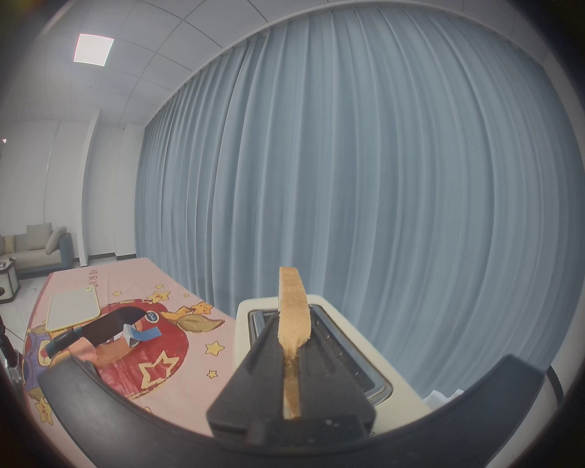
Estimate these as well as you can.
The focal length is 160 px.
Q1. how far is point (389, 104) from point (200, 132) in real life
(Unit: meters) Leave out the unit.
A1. 1.481

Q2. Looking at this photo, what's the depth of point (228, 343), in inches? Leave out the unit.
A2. 11.2

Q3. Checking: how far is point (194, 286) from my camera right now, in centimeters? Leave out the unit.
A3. 132.9

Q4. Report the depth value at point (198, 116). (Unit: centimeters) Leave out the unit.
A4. 117.1

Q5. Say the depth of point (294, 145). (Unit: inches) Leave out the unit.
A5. 30.1

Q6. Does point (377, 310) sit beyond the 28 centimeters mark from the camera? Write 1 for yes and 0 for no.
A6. 1

